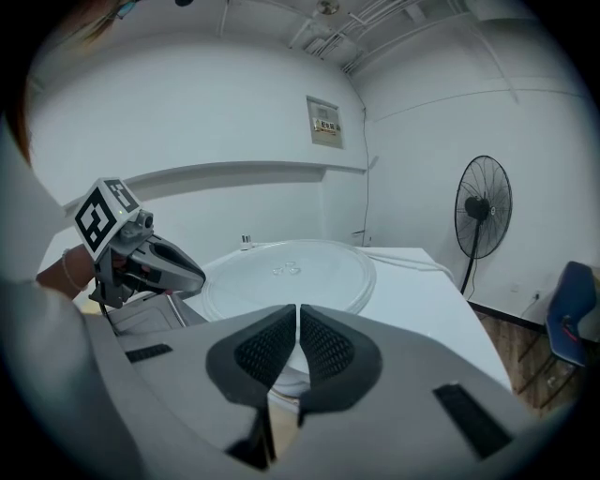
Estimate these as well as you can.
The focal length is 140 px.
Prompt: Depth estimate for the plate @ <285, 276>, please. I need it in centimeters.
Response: 18.7 centimeters

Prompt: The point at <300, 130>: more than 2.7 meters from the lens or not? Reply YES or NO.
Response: NO

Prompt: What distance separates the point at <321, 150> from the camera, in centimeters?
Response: 126.8 centimeters

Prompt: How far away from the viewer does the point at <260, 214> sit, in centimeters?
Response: 120.9 centimeters

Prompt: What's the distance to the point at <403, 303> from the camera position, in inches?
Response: 4.8 inches

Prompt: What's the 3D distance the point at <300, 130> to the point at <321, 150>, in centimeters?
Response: 27.6 centimeters

